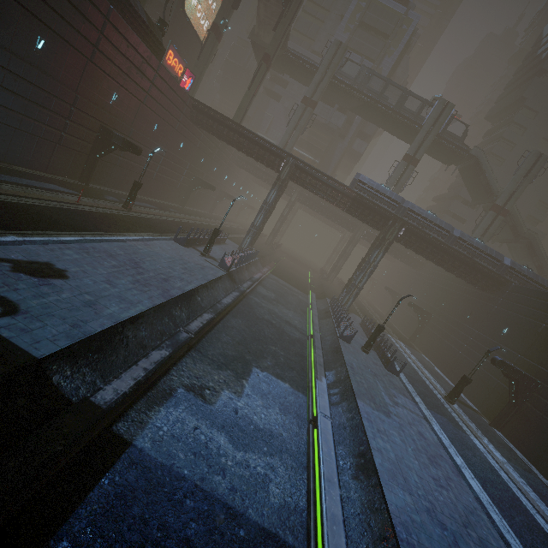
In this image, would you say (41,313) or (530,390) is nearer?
(41,313)

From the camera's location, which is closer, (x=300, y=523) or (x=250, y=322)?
(x=300, y=523)

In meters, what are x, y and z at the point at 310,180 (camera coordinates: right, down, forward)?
(4.00, -10.31, 30.14)

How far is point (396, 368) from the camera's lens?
22297 millimetres

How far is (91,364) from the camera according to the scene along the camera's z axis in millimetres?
7887

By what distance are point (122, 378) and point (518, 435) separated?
27.1 metres

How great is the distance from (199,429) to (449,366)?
31454mm

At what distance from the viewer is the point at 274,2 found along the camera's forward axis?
116 ft

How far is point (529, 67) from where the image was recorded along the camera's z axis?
52062 millimetres

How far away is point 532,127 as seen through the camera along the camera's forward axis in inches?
1911

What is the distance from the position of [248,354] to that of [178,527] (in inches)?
329

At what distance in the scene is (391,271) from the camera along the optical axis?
207 ft

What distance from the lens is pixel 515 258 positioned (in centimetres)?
4378

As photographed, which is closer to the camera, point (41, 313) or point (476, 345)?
point (41, 313)

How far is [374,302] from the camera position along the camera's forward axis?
62688 mm

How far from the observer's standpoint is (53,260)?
10352mm

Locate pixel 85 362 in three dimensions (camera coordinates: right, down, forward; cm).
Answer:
(-532, 250, 772)

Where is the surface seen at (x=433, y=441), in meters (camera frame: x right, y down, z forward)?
(7.95, 8.33, 13.64)

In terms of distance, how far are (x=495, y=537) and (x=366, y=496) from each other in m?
5.12

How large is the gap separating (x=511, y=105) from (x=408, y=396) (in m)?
63.0

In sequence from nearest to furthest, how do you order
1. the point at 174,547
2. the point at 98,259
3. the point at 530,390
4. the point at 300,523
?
the point at 174,547, the point at 300,523, the point at 98,259, the point at 530,390

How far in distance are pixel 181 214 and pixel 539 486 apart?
37996 millimetres

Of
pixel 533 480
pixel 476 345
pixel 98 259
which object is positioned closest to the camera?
pixel 98 259
